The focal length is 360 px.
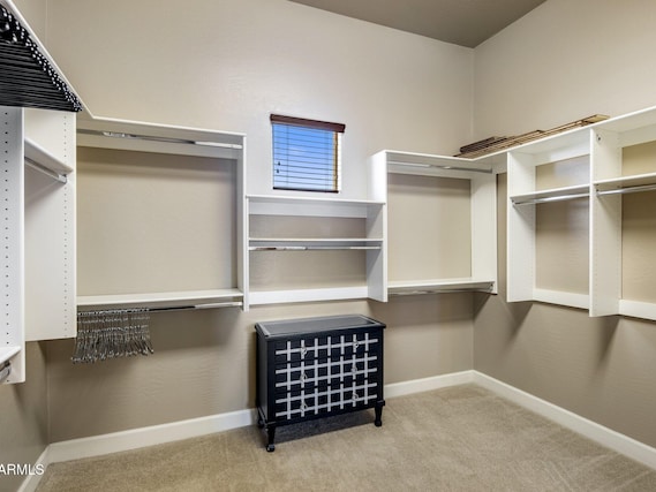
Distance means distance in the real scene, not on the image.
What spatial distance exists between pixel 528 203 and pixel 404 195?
3.16ft

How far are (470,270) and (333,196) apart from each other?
1517 mm

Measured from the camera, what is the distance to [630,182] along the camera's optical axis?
2.07m

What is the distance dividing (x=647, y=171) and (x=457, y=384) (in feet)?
7.26

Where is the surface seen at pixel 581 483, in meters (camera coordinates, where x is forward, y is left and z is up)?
(1.98, -1.40, -1.31)

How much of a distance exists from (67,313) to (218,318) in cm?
92

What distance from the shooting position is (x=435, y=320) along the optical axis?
3.29 meters

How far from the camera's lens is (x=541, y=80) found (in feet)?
9.23

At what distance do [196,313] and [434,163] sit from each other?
2.22 m

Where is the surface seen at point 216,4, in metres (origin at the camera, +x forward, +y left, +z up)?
(2.54, 0.79, 1.70)

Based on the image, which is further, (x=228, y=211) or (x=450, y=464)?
(x=228, y=211)

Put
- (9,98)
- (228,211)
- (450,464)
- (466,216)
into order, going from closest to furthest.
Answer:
(9,98) → (450,464) → (228,211) → (466,216)

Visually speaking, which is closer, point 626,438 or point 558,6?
point 626,438

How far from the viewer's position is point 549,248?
2.76 meters

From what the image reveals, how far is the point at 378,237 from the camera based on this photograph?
2813mm

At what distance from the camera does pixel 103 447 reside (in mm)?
2290

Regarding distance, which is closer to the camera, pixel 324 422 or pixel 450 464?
pixel 450 464

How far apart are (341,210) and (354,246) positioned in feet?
1.05

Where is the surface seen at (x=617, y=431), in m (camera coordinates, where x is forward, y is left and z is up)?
(2.29, -1.85, -1.19)

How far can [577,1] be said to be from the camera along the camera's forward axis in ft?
8.31

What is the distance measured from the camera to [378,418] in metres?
2.59

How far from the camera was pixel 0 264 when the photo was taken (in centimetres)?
119

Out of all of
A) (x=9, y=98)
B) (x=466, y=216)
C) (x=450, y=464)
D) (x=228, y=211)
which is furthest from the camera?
(x=466, y=216)
